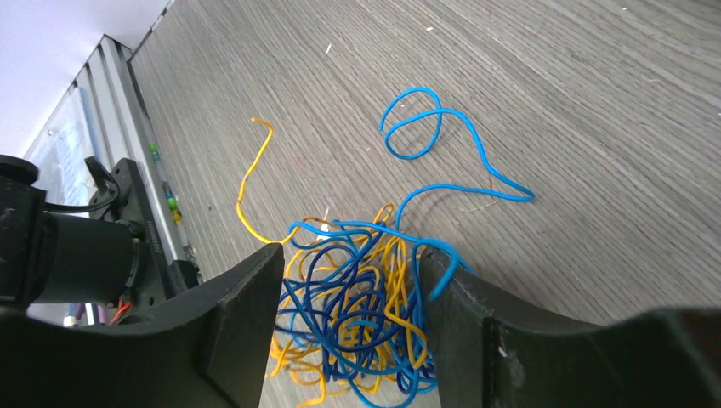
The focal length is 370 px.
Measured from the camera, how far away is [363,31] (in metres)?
0.227

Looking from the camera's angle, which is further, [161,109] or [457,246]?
[161,109]

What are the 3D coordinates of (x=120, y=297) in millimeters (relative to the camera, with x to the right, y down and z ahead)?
(-178, 67, 275)

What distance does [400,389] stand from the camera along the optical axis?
6.51 inches

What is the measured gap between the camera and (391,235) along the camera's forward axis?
17.8 cm

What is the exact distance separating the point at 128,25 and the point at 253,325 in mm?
492

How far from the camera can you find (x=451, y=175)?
17.8 cm

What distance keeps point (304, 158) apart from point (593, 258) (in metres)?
0.161

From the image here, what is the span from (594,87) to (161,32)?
392 millimetres

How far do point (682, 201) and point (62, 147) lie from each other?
1.817 ft

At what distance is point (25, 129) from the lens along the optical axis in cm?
47.5

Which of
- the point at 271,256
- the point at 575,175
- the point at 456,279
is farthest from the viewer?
the point at 575,175

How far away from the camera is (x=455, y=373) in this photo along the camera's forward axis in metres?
0.096

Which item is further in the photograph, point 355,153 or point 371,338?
point 355,153

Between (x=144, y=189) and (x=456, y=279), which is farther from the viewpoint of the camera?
(x=144, y=189)

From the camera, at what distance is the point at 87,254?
0.815 ft

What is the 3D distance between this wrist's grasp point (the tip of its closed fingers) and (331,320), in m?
0.042

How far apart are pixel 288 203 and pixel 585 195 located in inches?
6.22

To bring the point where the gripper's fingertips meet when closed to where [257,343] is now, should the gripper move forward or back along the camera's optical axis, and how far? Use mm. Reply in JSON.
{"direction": "back", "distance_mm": 40}

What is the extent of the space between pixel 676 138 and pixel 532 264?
69 millimetres

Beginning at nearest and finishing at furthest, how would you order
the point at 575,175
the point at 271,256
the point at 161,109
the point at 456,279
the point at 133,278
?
the point at 456,279
the point at 271,256
the point at 575,175
the point at 133,278
the point at 161,109

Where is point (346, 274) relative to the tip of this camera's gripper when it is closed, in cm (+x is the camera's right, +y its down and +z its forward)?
(-0.2, 1.5, 3.1)

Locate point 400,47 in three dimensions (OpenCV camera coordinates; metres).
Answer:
(0.026, -0.092, 0.210)

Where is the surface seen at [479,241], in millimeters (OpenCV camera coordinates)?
(55, 15, 164)

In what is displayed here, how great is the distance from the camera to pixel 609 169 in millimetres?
144

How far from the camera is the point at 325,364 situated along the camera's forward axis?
0.169m

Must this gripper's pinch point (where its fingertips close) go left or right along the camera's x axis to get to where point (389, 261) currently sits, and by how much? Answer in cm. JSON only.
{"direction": "right", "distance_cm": 1.9}
